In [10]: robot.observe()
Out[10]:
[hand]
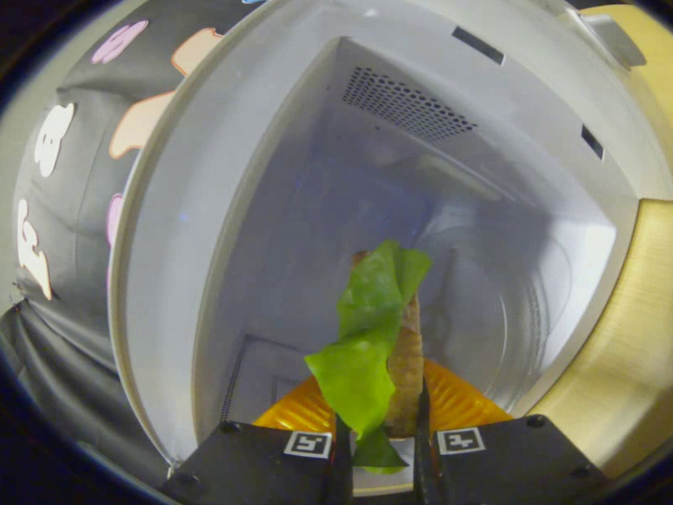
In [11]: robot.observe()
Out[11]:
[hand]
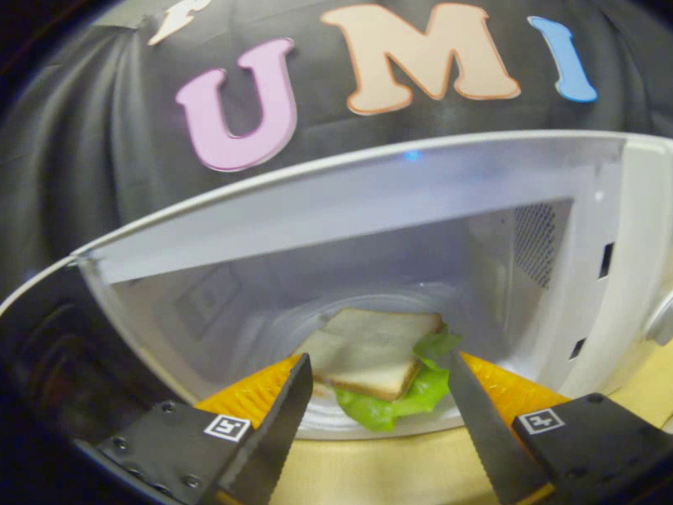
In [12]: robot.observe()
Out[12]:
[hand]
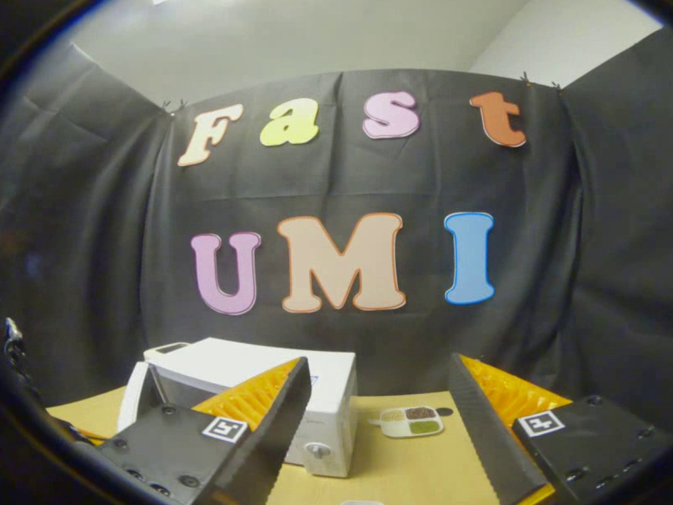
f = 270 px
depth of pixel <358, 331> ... 75.9 centimetres
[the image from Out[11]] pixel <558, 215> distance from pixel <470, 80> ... 47.0 centimetres
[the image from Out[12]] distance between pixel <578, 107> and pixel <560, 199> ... 52.1 centimetres
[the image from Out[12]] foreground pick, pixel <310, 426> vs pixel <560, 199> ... Pixel <310, 426>
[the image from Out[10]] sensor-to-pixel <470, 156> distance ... 12.0 centimetres
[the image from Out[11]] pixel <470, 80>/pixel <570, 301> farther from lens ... Pixel <470, 80>
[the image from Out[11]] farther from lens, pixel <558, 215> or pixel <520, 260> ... Pixel <520, 260>
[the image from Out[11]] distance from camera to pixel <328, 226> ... 10.5 centimetres
